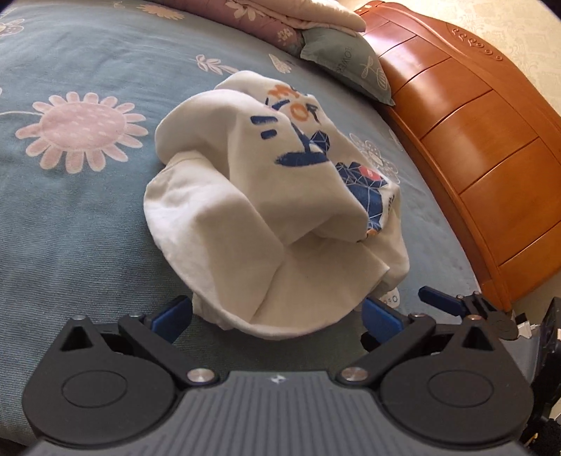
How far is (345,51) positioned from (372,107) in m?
0.284

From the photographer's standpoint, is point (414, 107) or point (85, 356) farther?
point (414, 107)

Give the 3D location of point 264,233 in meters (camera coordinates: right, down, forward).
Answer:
(-0.008, -0.002, 0.147)

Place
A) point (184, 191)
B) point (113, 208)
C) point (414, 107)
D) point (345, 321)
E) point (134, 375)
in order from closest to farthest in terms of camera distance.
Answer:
1. point (134, 375)
2. point (184, 191)
3. point (113, 208)
4. point (345, 321)
5. point (414, 107)

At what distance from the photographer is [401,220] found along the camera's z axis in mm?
449

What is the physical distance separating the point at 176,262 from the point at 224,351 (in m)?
0.083

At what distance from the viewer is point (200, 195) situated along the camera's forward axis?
5.38 inches

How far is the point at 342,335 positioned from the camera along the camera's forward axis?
0.782ft

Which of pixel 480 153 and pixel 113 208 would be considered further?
pixel 480 153

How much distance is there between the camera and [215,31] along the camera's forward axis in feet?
1.797

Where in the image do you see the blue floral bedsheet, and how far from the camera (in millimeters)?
(70, 210), 151 millimeters

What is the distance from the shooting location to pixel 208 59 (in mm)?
406

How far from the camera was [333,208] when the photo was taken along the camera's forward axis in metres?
0.156

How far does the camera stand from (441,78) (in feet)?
2.435

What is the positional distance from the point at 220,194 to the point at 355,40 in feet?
3.374

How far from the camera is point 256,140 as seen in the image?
0.503ft

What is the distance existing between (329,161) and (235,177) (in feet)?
0.196

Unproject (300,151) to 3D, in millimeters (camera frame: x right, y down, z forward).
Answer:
(14, -54, 158)

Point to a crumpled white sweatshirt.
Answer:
(266, 196)
